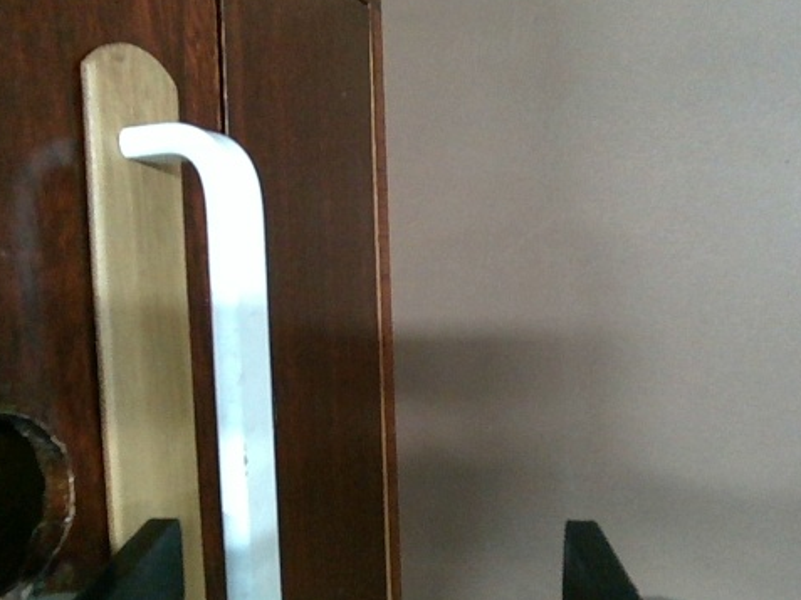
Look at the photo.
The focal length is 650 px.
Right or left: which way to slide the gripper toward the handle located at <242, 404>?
Left
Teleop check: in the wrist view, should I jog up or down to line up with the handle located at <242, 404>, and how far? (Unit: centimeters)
Up 4.1 cm
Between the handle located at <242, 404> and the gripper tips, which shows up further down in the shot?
The gripper tips
